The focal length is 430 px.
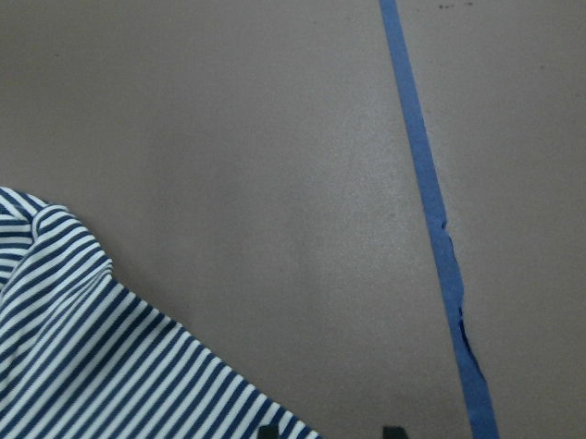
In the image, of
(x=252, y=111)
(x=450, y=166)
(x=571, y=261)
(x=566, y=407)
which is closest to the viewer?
(x=566, y=407)

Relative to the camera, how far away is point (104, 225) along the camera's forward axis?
0.730 feet

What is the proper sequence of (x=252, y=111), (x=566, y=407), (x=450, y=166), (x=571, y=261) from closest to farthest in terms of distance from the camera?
(x=566, y=407) < (x=571, y=261) < (x=450, y=166) < (x=252, y=111)

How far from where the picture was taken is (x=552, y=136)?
0.221 metres

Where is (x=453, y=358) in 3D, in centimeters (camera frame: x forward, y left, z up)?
(17.8, -6.7, -5.8)

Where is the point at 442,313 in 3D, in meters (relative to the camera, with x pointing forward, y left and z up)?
(0.187, -0.065, -0.041)

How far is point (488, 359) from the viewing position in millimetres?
177

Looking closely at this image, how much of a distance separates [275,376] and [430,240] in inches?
3.70

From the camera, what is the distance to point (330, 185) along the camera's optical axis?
0.220 metres

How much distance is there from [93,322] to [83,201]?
0.075 meters

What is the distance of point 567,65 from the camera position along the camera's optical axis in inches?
9.47

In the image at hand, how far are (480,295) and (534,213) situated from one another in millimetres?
51

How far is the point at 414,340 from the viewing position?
183mm

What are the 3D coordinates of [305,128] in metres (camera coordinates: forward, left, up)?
(0.237, -0.007, 0.050)

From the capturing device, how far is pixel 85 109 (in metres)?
0.257

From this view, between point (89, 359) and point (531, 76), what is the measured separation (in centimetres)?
26.9

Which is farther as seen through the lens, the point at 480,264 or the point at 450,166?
the point at 450,166

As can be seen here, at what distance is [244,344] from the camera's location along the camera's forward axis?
18.9 centimetres

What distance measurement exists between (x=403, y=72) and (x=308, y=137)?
0.230 ft

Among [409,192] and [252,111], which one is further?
[252,111]

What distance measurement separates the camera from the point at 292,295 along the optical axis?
19.6 centimetres

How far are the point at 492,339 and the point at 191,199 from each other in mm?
156
